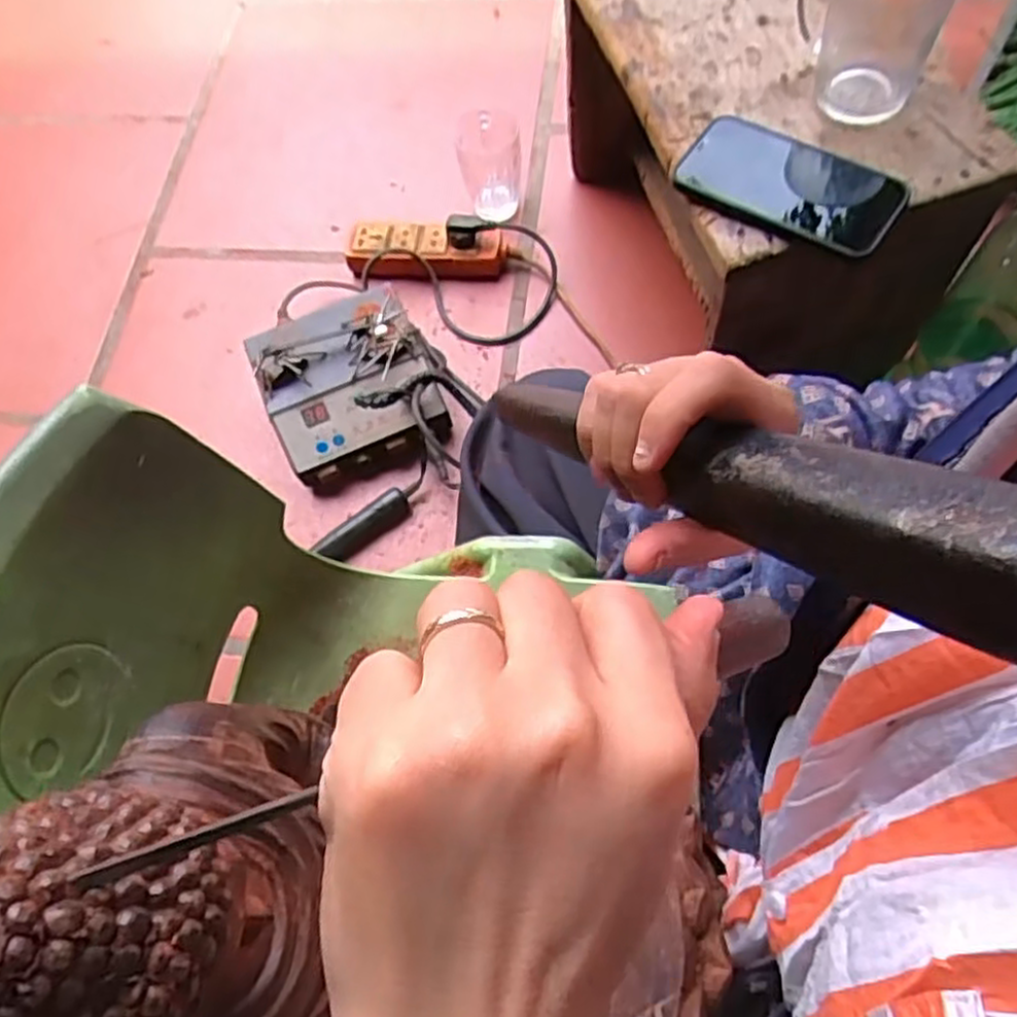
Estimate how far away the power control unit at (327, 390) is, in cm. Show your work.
Endpoints: (315, 310), (382, 471)
True span: about 19.1 cm
Apparent span = sqrt((382 - 315)^2 + (471 - 310)^2) = 174 px
Focal length: about 780 px
Depth = focal length * true span / apparent span = 780 * 19.1 / 174 = 85.6 cm
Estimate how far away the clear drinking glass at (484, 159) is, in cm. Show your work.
Endpoints: (485, 109), (493, 221)
True span: about 13.7 cm
Apparent span = sqrt((493 - 485)^2 + (221 - 109)^2) = 112 px
Depth = focal length * true span / apparent span = 780 * 13.7 / 112 = 95.4 cm
